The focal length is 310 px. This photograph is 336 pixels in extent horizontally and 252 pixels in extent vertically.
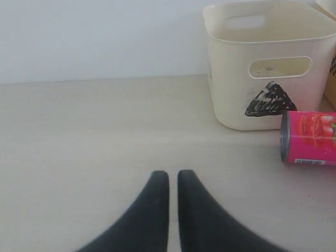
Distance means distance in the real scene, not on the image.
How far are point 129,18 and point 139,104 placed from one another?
0.606 ft

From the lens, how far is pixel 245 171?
0.41m

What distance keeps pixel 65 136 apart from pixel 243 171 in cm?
28.6

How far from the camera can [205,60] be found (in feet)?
2.21

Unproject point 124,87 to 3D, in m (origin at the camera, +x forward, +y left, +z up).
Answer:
(0.662, 0.091, 0.081)

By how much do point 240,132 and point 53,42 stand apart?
444mm

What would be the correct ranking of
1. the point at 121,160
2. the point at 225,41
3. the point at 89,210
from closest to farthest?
the point at 89,210 → the point at 225,41 → the point at 121,160

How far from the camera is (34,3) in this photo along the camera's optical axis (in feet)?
2.07

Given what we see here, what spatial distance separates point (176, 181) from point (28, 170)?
1.285 feet

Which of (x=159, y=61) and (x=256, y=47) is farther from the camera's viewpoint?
(x=159, y=61)

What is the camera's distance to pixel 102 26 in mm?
648

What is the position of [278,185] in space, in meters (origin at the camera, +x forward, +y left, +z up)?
(0.382, -0.133, -0.073)

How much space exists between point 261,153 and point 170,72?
326 millimetres

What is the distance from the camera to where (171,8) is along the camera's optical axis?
61.8cm

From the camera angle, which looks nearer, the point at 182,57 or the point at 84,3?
the point at 84,3

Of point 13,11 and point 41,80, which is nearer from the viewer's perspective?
point 13,11

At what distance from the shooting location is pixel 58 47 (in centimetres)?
67.8

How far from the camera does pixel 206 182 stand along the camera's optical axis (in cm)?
39.7

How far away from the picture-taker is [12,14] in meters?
0.65

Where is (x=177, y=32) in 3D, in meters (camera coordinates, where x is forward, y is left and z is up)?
(0.644, -0.020, 0.193)

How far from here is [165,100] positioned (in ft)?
1.96

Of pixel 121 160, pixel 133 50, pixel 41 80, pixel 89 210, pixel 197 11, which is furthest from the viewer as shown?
pixel 41 80

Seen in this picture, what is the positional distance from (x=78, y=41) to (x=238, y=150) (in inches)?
16.65
